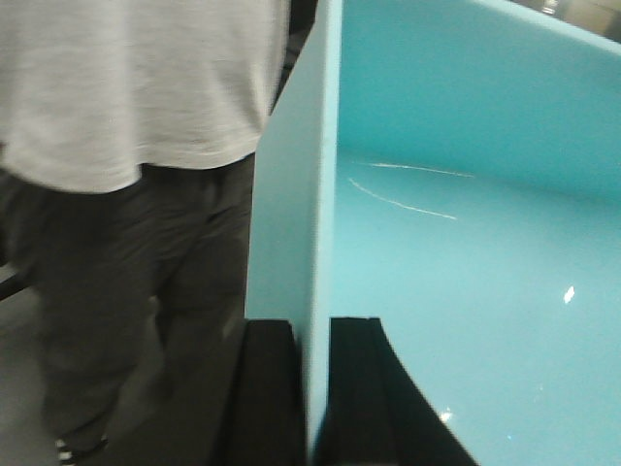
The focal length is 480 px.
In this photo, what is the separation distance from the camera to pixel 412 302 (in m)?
0.220

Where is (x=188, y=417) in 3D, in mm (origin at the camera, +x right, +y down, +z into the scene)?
(-17, 32, 74)

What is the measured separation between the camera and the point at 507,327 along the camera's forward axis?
0.228 metres

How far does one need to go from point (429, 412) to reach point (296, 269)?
0.182 feet

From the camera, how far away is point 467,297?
227mm

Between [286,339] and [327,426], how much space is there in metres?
0.024

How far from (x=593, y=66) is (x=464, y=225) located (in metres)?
0.088

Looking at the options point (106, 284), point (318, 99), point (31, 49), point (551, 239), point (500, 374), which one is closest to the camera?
point (318, 99)

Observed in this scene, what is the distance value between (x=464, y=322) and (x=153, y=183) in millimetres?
439

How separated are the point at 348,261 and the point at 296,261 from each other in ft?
0.317

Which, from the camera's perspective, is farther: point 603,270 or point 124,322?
point 124,322

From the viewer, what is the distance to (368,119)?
22.4 cm

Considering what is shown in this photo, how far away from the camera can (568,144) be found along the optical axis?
0.237 metres

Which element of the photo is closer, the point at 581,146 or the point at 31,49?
the point at 581,146

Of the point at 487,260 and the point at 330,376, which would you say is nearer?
the point at 330,376

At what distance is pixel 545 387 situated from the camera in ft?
0.738

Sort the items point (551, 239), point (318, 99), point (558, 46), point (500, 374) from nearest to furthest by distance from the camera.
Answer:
point (318, 99) < point (558, 46) < point (500, 374) < point (551, 239)

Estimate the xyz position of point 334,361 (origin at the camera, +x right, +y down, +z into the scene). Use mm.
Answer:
(7, 28, 89)

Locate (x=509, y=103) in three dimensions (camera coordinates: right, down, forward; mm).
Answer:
(95, -48, 216)

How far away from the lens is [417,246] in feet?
0.754

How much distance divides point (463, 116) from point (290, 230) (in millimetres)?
121

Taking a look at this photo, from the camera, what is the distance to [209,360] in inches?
3.62

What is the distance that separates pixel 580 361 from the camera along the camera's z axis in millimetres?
235
